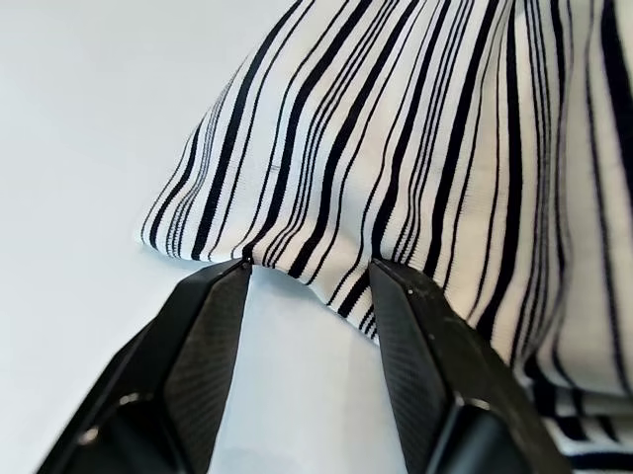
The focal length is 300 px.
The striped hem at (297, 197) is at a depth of 11cm.
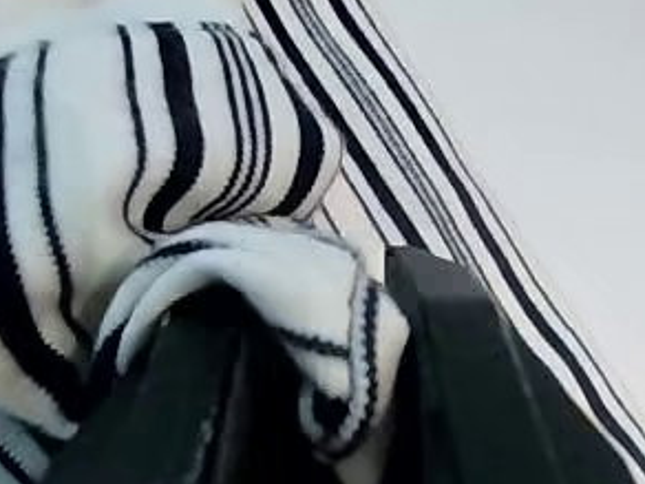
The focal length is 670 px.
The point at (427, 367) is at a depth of 6cm.
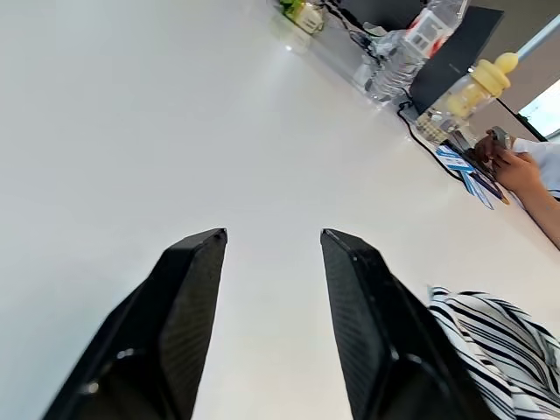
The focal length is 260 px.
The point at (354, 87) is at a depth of 50cm.
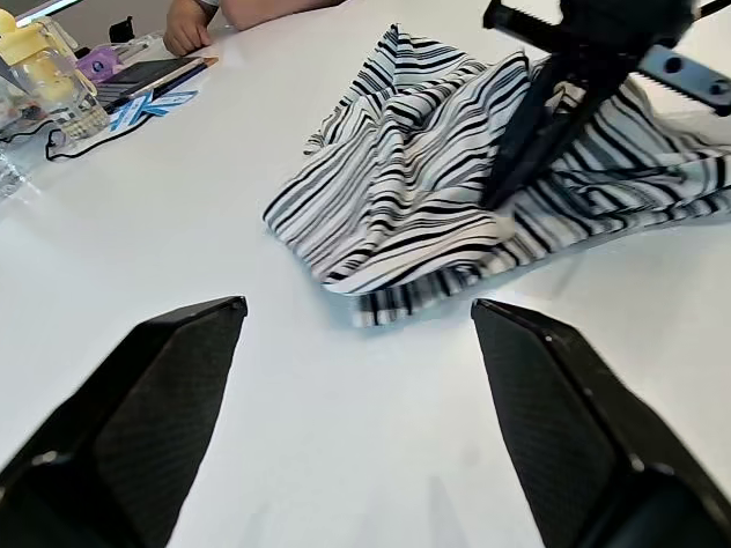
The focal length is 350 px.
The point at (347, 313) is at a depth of 20cm.
